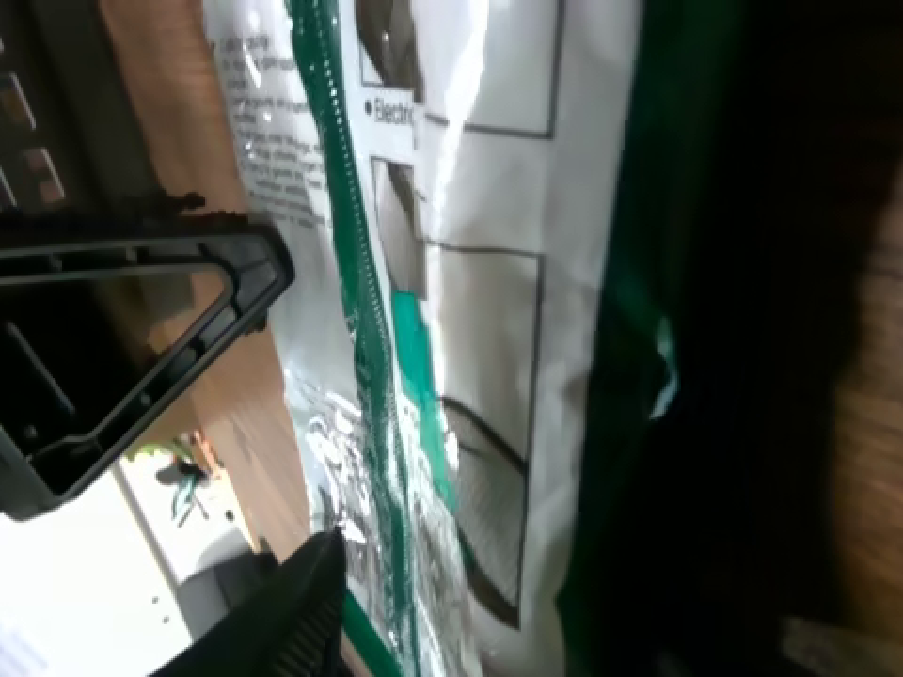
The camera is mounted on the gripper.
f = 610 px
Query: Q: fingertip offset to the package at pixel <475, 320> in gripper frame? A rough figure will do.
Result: right 0.00 metres, up 0.05 metres and back 0.02 metres
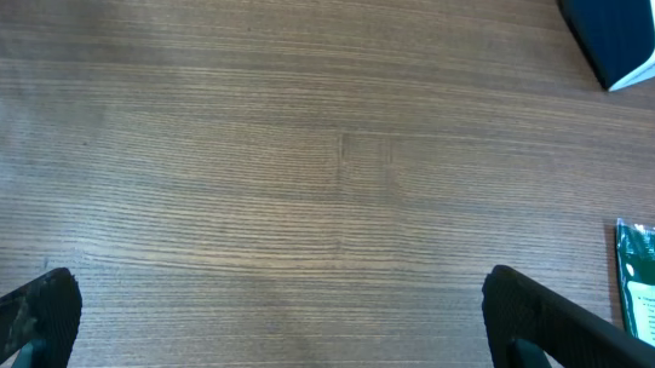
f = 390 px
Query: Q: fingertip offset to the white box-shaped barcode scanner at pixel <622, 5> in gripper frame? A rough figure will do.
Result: right 0.25 metres, up 0.04 metres and forward 0.24 metres
